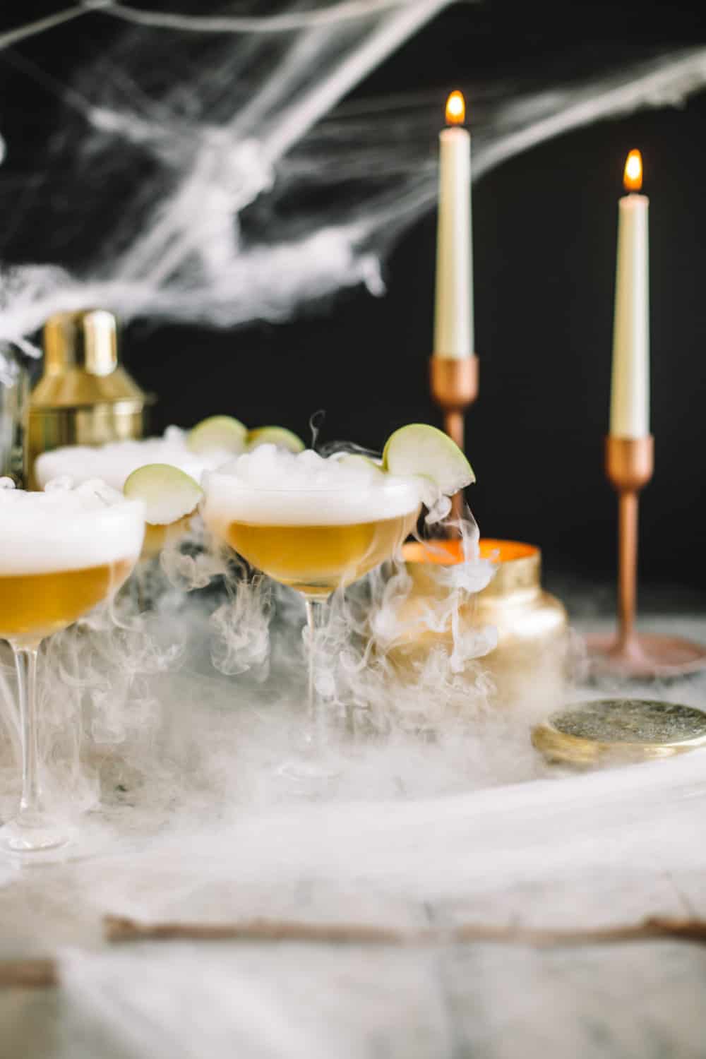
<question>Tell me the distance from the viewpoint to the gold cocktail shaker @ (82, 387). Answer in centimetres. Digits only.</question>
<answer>117.1</answer>
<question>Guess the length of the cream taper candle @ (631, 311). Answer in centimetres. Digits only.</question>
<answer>17.2</answer>
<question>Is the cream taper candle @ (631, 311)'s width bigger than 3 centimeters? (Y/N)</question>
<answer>N</answer>
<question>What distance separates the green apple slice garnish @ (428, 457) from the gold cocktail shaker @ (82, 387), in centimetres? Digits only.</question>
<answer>31.3</answer>
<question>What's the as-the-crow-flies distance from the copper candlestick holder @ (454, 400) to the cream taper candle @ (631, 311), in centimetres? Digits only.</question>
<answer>11.9</answer>
